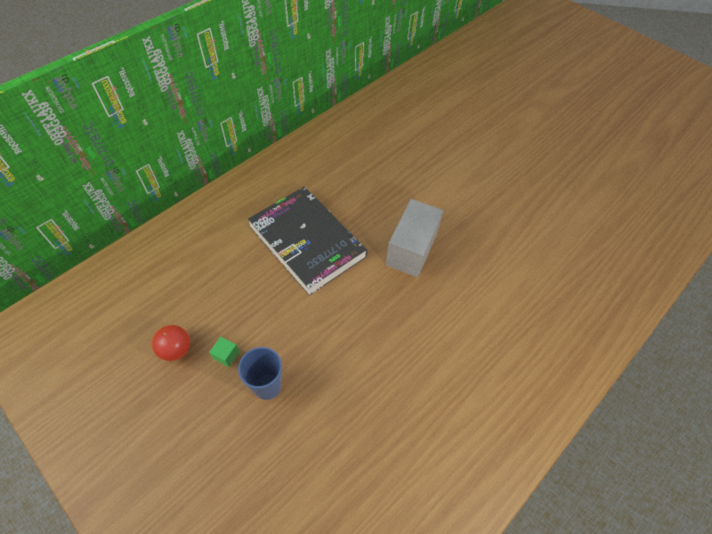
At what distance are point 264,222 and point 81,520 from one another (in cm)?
59.6

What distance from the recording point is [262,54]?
111.2 centimetres

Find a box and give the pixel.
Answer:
[414, 238]

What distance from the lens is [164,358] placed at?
0.84 meters

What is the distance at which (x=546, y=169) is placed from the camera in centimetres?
116.0

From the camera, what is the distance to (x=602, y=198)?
1.11 meters

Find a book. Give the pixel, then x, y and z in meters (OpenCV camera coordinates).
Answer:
(307, 239), at (-0.099, -0.056, 0.997)

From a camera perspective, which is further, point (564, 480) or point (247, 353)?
point (564, 480)

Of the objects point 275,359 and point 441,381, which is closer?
point 275,359

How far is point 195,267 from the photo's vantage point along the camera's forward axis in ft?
3.24

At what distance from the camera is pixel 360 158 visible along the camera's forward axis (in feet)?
3.81

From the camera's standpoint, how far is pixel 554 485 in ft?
5.08

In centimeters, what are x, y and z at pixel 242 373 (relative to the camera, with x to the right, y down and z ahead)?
(-18.3, 17.2, 78.7)

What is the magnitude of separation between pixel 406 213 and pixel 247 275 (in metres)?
0.34

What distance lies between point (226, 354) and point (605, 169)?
96.3cm

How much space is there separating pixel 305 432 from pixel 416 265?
374 millimetres

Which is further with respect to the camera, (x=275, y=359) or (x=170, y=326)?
(x=170, y=326)

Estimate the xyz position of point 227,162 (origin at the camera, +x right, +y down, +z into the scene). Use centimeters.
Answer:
(-33.1, -26.9, 125.2)

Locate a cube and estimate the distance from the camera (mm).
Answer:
(224, 351), 855 mm

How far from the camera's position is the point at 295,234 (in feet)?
3.29

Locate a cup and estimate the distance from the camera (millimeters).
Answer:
(262, 372), 857 millimeters
